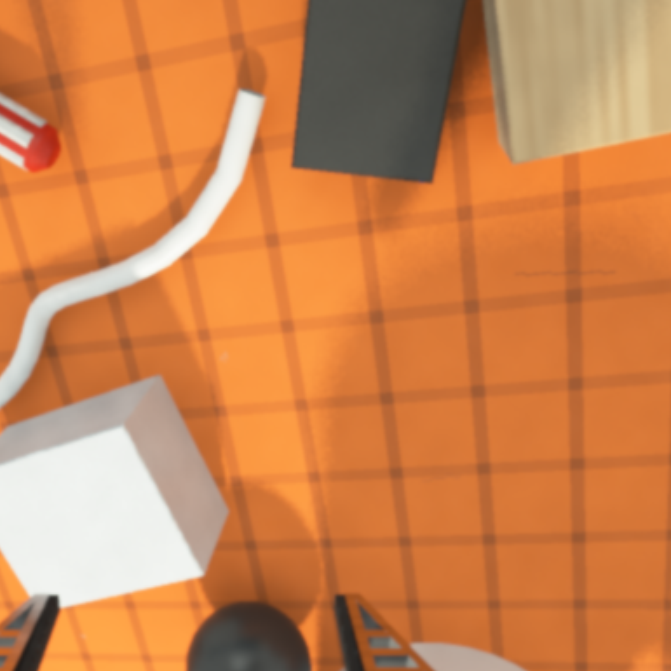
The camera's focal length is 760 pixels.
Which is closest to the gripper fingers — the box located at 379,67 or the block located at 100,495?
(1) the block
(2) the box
1
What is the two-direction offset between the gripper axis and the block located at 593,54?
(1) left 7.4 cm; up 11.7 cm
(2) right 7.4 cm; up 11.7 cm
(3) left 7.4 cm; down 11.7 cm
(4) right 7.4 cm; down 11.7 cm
2
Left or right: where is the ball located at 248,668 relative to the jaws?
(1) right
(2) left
1
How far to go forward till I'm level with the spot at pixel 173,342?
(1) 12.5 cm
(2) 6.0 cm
2
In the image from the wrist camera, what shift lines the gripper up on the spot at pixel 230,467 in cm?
Right 0.7 cm; up 0.5 cm.
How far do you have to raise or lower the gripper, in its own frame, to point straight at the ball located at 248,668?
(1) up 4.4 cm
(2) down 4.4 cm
2
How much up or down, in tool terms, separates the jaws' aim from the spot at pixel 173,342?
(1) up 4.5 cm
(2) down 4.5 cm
1
